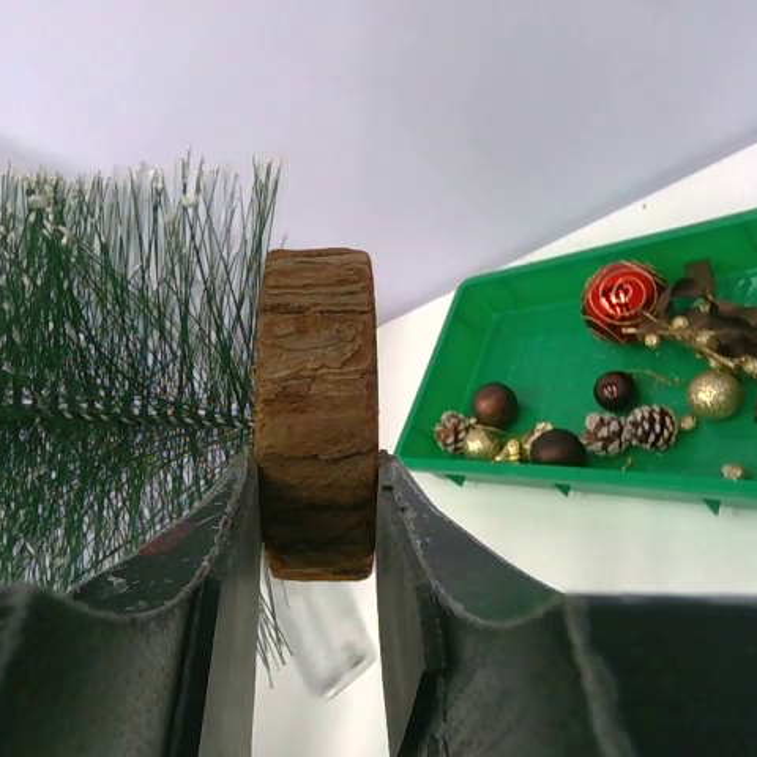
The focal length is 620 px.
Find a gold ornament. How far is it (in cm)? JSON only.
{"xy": [713, 390], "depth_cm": 47.1}
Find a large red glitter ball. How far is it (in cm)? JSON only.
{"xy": [622, 290], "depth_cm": 54.1}
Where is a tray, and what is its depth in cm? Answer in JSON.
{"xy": [514, 330], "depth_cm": 71.5}
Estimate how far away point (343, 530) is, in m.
0.14
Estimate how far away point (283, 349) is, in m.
0.13
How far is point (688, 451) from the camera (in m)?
0.49
